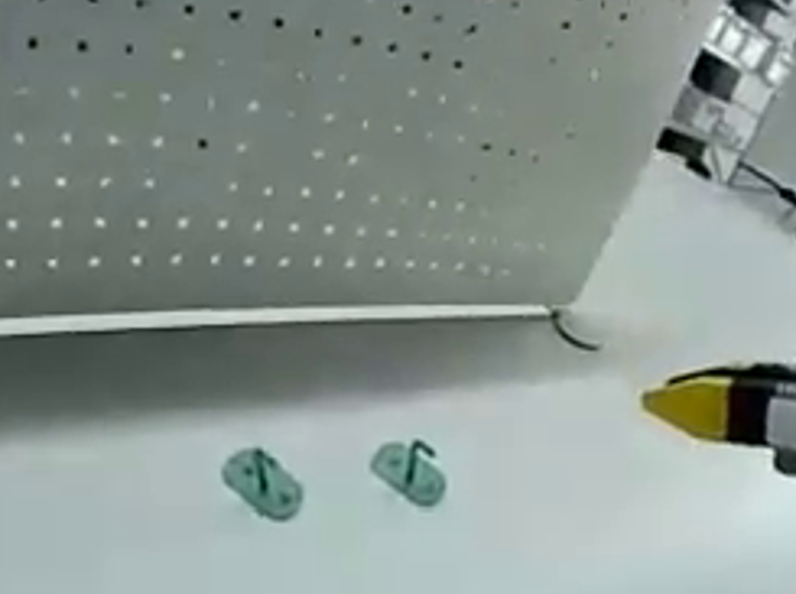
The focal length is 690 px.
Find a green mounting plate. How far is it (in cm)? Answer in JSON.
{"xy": [255, 475], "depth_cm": 34.8}
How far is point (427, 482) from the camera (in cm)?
39.5
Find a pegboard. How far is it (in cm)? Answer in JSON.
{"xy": [24, 30], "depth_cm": 27.3}
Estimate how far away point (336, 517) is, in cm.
35.9
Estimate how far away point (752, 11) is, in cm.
362.7
